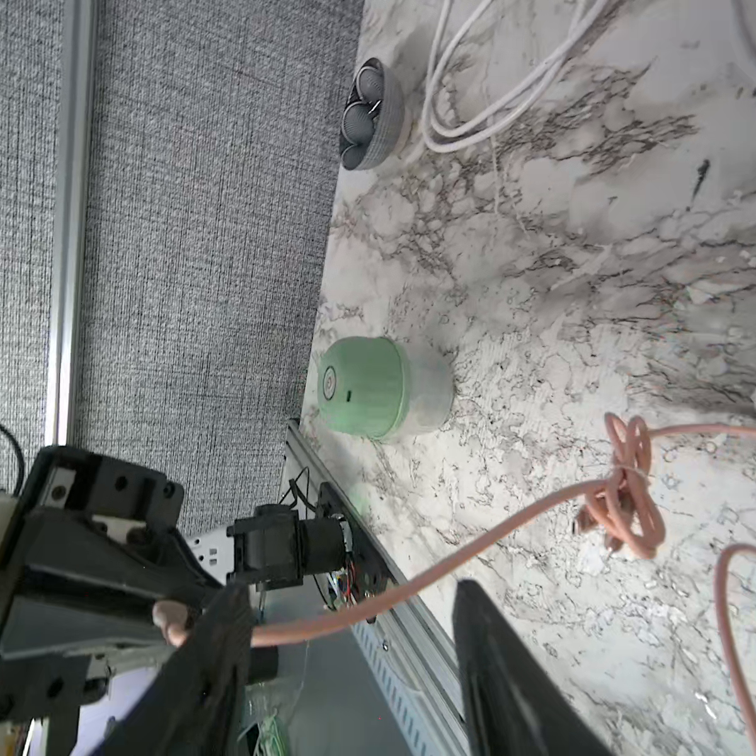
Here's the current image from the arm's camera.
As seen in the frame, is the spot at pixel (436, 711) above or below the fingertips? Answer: below
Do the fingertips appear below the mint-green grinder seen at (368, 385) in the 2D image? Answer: yes
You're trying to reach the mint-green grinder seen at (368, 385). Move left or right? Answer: right
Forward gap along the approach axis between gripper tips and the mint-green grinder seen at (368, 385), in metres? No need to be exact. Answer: 0.25
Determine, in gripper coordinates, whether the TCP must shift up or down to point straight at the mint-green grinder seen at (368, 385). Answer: down
